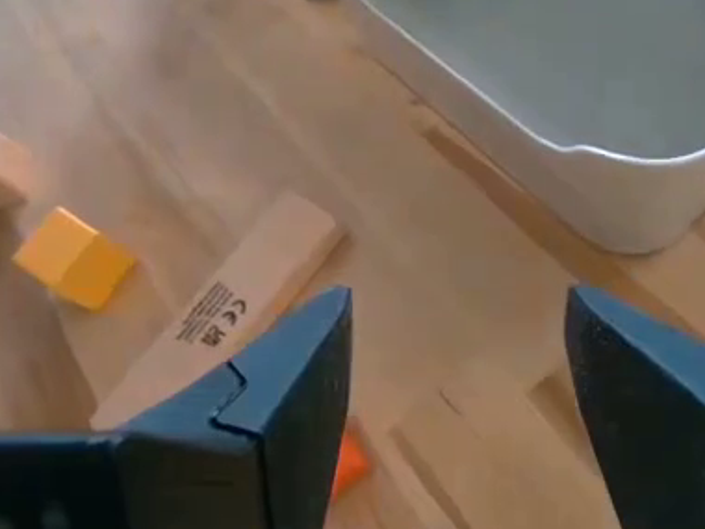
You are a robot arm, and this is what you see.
Is the gripper's right side, from the camera's view, the side facing the pale bar at x=221, y=318?
(a) no
(b) yes
a
If one sentence says the pale bar at x=221, y=318 is not left of centre and another says the pale bar at x=221, y=318 is not right of centre, which sentence is correct, the first or the second?
(a) the second
(b) the first
a
